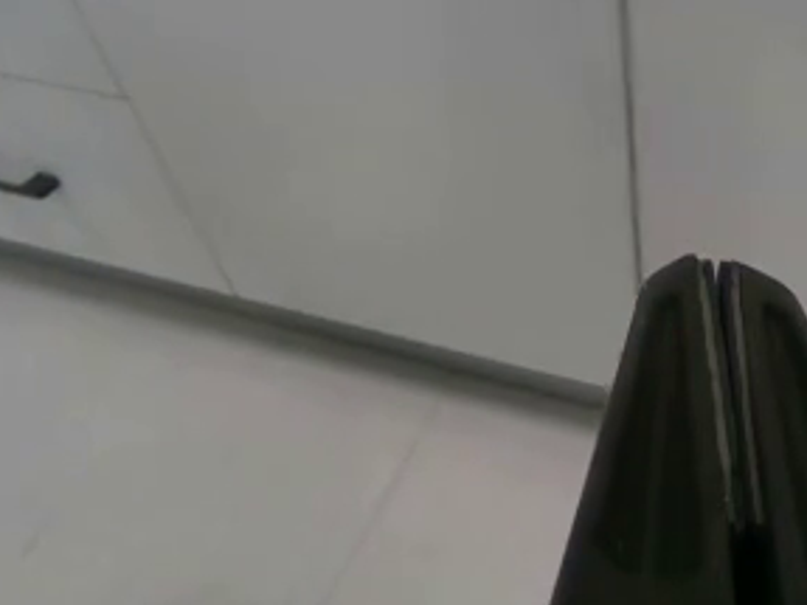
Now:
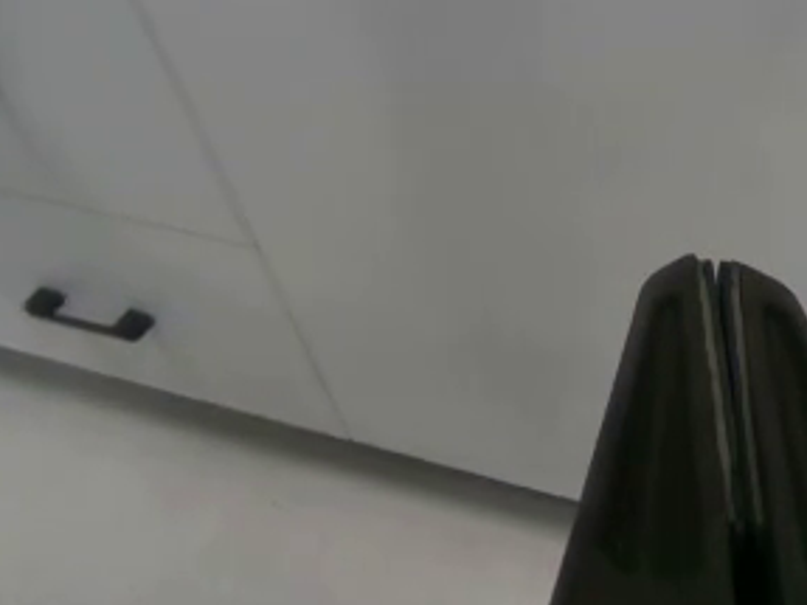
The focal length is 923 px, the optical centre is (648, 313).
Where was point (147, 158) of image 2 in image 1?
[28, 15]
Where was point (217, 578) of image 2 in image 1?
[119, 421]
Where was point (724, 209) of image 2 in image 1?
[480, 37]
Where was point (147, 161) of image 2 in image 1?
[28, 17]
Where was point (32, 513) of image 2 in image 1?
out of view
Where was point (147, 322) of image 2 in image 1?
[53, 182]
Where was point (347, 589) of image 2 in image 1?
[232, 430]
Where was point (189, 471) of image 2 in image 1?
[102, 336]
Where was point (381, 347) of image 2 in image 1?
[243, 196]
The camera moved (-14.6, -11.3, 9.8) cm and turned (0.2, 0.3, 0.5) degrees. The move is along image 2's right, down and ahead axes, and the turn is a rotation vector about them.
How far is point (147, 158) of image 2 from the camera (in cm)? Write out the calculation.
Match in image 1: (28, 15)
Lens distortion: small
Without the rotation = (28, 15) rotated by (-0.2, -0.3, -0.5) degrees = (19, 23)
Shift in y = 23 - 158 = -135 px
Pixels from centre = 23 - 313 = -290 px
Depth = (focal length * move down - pixels from centre * move ahead) / shift = (923 * (-11.3) - (-290) * 9.8) / (-135) = (-10429.9 - (-2842)) / (-135) = -7587.9 / (-135) = 56.2 cm
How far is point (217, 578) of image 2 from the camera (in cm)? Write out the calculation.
Match in image 1: (119, 421)
Lens distortion: small
Without the rotation = (119, 421) rotated by (-0.2, -0.3, -0.5) degrees = (113, 429)
Shift in y = 429 - 578 = -149 px
Pixels from centre = 429 - 313 = 116 px
Depth = (focal length * move down - pixels from centre * move ahead) / shift = (923 * (-11.3) - 116 * 9.8) / (-149) = (-10429.9 - 1136.8) / (-149) = -11566.7 / (-149) = 77.6 cm
